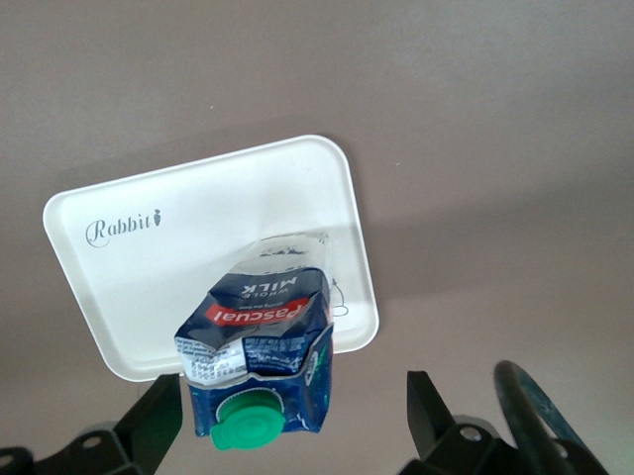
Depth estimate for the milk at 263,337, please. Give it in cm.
17.0 cm.
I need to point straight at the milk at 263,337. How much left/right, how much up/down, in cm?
1.4 cm left, then 1.5 cm up.
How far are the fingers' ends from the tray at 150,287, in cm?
28.9 cm.
